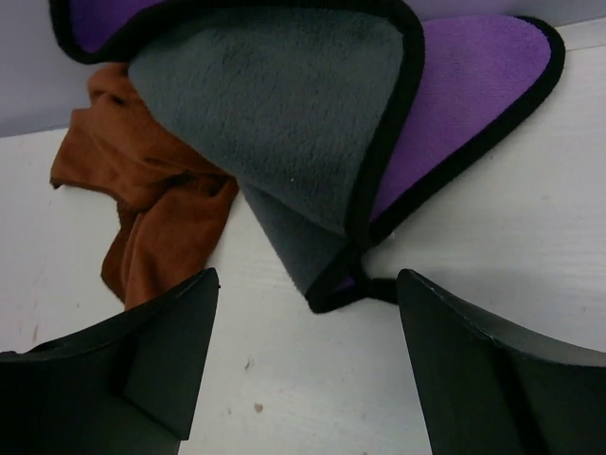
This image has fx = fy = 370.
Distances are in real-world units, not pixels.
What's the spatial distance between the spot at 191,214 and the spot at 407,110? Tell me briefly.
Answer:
Straight line: 6.2 in.
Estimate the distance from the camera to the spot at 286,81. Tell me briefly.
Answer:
Somewhere near 6.6 in.
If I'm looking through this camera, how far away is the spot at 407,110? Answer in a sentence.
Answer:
I'd estimate 6.0 in.
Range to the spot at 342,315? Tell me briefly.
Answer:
Roughly 8.5 in.
